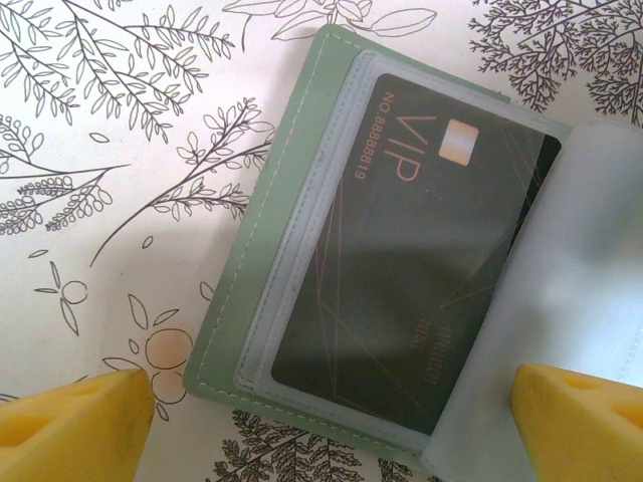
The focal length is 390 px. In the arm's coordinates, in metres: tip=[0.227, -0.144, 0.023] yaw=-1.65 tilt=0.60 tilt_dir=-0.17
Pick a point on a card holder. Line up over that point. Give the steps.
Card holder: at (272, 261)
Where the gripper would land: (331, 381)
Gap right in the image ≈ -0.014 m
Gap up in the image ≈ 0.030 m
Image right, in the arm's axes = (cos(yaw), sin(yaw)) = (cos(-1.65), sin(-1.65)) = (-0.079, -0.997)
Image up, in the arm's axes = (-sin(yaw), cos(yaw)) = (0.997, -0.079)
Move = gap right × image right + gap up × image up = -0.014 × (-0.079, -0.997) + 0.030 × (0.997, -0.079) = (0.031, 0.012) m
Goal = tip + move = (0.227, -0.144) + (0.031, 0.012) = (0.258, -0.132) m
Length of the move = √(0.031² + 0.012²) = 0.033 m
Lined up already (within 0.02 m)? 0.033 ≥ 0.02, so no
